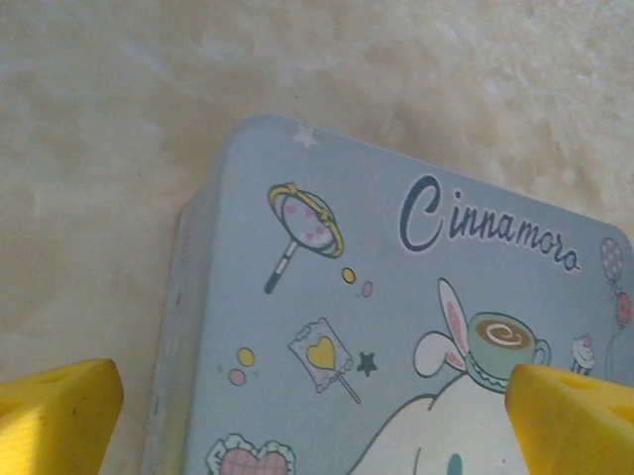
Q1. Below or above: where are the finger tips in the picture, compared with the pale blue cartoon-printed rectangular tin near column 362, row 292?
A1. Below.

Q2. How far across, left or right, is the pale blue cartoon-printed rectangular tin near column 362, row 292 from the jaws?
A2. Right 12 millimetres.

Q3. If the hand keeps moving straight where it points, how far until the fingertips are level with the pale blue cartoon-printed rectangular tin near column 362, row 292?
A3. 11 millimetres.

